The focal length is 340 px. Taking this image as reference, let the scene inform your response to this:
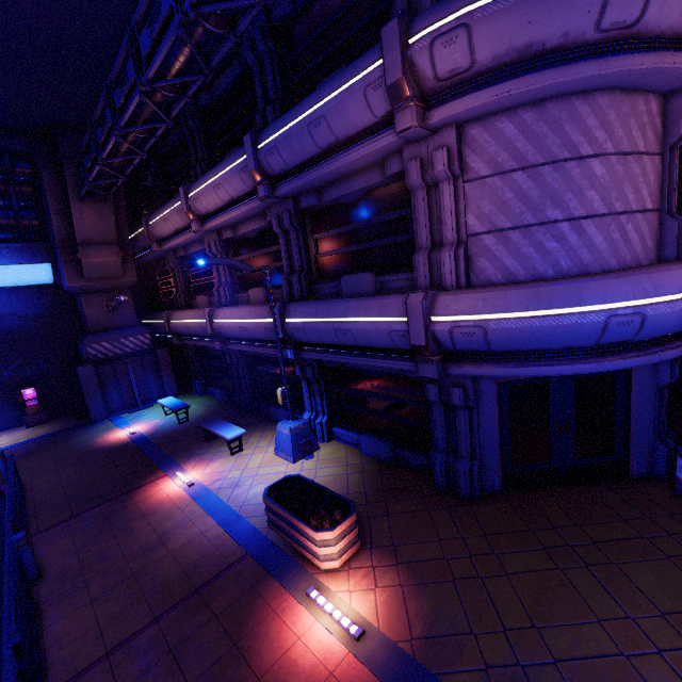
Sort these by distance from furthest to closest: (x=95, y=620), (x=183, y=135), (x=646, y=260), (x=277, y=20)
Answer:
(x=183, y=135)
(x=277, y=20)
(x=646, y=260)
(x=95, y=620)

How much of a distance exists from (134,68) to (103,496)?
437 inches

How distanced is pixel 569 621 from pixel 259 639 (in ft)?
14.9

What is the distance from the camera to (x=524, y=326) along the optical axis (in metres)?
5.71

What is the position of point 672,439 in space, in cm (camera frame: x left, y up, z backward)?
(-750, -223, -771)

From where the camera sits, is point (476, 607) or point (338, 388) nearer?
point (476, 607)

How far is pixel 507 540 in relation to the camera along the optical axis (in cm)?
640

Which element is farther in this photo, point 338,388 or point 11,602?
point 338,388

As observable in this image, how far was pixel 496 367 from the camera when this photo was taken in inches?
252

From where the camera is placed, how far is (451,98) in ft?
19.1

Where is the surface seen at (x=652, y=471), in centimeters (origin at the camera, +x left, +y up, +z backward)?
(-691, -290, -756)

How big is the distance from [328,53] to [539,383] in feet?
30.2

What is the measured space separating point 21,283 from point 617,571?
24.3m

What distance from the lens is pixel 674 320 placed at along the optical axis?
5547 mm

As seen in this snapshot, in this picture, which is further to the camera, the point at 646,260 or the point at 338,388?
the point at 338,388

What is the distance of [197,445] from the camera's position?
40.2ft

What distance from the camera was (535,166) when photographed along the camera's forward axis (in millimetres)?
6027

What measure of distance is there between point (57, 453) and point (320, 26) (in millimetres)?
16792

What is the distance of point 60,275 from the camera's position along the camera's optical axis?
55.5ft

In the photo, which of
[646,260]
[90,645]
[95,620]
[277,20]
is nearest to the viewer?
[90,645]

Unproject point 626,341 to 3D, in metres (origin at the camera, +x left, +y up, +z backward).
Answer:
(-4.84, -0.01, -5.79)

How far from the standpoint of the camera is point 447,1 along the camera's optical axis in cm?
532

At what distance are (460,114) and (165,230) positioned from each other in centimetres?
1379
